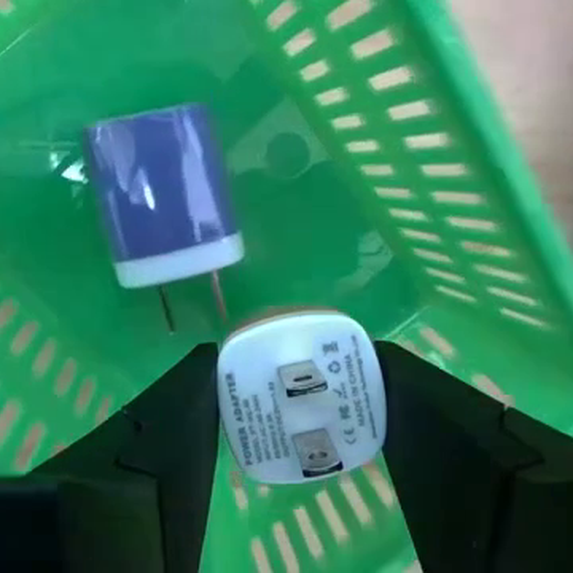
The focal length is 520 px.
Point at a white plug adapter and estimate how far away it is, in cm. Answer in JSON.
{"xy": [300, 403], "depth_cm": 9.4}
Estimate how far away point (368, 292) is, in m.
0.15
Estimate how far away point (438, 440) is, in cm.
7.5
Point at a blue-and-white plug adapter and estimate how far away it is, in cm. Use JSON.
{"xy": [156, 190], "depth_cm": 10.9}
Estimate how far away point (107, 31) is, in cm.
12.2
